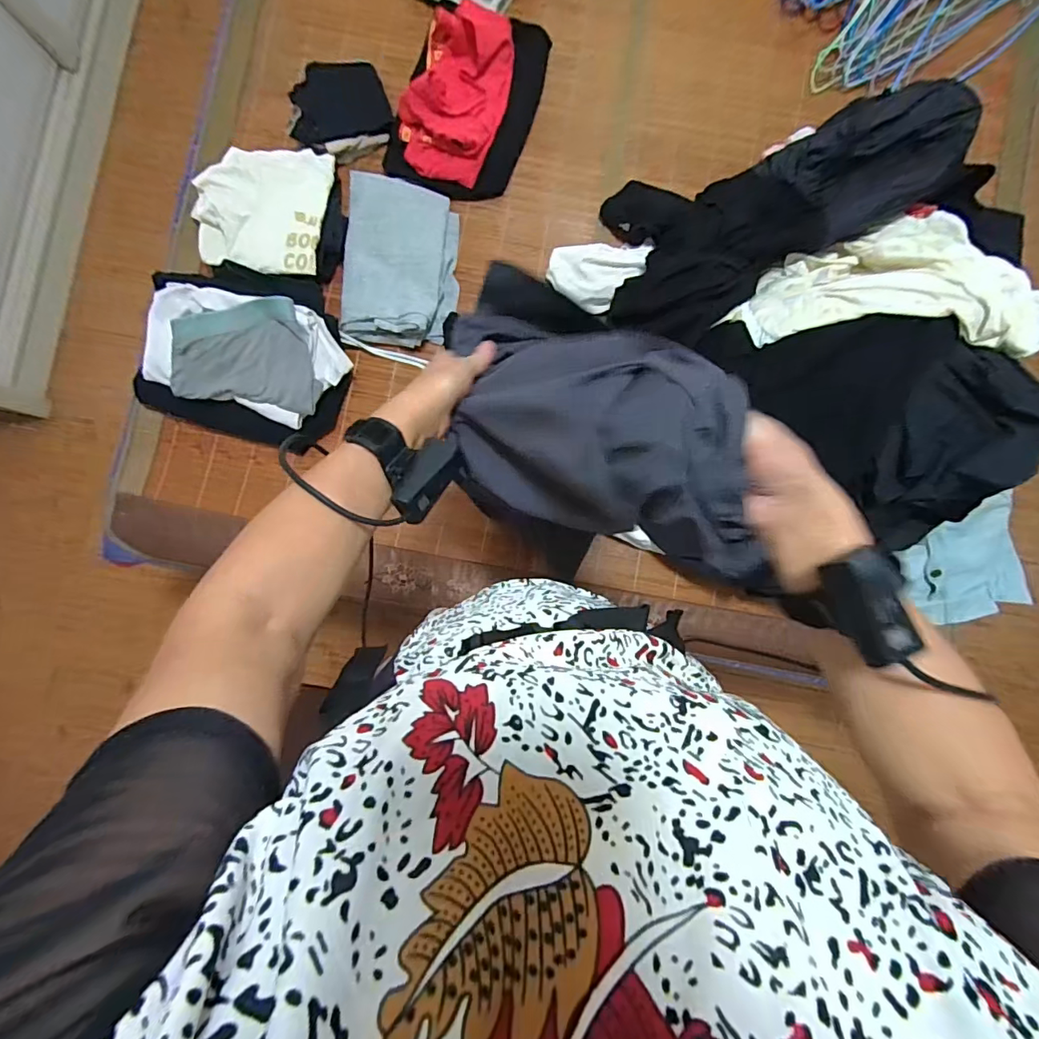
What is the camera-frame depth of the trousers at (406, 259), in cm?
87.2
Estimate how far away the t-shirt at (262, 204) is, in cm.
86.2
